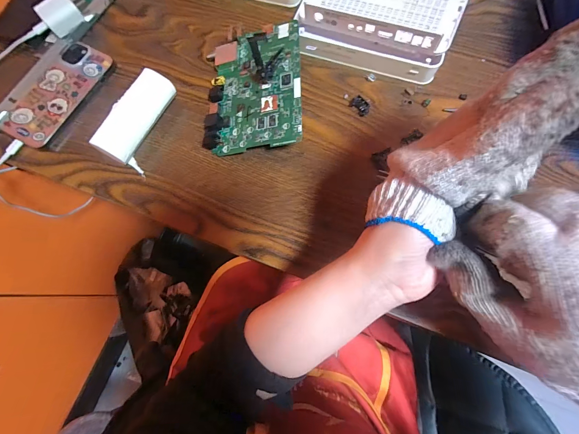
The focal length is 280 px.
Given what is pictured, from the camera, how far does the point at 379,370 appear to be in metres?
0.39

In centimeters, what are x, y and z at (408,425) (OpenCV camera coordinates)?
(15.2, 26.7, 36.6)

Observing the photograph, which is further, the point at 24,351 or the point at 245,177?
the point at 24,351

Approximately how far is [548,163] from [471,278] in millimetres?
249

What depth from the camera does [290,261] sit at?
0.28 meters

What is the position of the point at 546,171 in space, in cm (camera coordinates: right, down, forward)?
(27.0, -4.9, 30.0)

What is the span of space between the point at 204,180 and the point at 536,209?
0.27 m

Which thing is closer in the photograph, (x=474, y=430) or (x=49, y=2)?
(x=49, y=2)

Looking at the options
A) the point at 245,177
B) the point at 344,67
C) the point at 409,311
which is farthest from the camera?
the point at 344,67

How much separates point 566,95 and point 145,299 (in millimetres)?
848

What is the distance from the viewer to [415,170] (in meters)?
0.16

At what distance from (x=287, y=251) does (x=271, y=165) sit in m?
0.10

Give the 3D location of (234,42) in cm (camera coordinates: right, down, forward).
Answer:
(-6.7, -21.1, 33.0)

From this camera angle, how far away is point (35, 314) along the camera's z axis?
63.0cm

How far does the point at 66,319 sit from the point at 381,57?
36.64 inches

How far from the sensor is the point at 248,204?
29.5cm

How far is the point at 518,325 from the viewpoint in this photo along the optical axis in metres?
0.14

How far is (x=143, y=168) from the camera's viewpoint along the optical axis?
306mm

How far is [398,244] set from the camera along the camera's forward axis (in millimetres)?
166

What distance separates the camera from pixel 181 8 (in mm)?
366

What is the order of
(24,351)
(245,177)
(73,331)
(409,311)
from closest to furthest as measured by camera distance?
1. (409,311)
2. (245,177)
3. (24,351)
4. (73,331)

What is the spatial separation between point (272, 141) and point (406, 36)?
0.641ft

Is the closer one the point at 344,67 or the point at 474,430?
the point at 344,67
